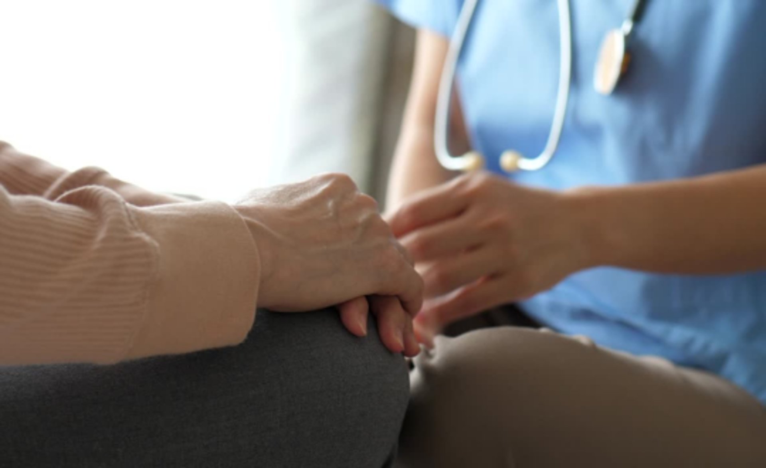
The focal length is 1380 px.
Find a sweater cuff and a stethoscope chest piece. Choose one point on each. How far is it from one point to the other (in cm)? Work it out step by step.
Sweater cuff: pixel (198, 279), depth ~ 70.4 cm
Stethoscope chest piece: pixel (611, 62), depth ~ 102.4 cm
Offset across the image ~ 30.3 cm
Depth offset = 102.4 - 70.4 = 32.0 cm
Distance = sqrt(offset across the image**2 + depth offset**2) = sqrt(30.3**2 + 32.0**2) = 44.1 cm
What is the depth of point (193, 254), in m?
0.706
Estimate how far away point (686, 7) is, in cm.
100.5
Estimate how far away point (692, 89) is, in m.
1.008
